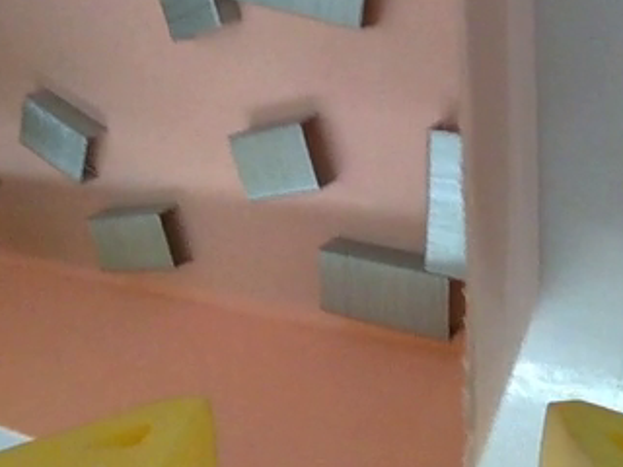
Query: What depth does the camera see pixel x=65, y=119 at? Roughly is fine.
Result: About 0.17 m.
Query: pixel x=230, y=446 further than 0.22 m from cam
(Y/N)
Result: N.
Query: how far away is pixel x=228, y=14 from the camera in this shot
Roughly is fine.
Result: About 0.13 m.
